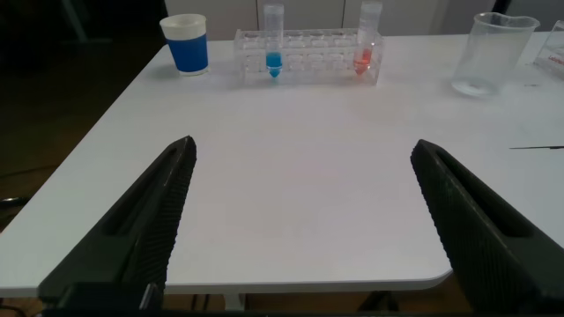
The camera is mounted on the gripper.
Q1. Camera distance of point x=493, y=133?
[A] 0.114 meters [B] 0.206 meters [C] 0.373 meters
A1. C

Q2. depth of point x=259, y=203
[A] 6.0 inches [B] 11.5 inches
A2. B

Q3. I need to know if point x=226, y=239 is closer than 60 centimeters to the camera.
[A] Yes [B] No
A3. A

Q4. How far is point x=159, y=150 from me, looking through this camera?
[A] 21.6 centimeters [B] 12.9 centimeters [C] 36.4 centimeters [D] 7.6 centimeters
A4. C

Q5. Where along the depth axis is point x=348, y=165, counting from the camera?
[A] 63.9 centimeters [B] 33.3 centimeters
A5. B

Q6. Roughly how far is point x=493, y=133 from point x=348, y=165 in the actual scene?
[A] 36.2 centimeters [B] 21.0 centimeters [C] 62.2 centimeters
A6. B

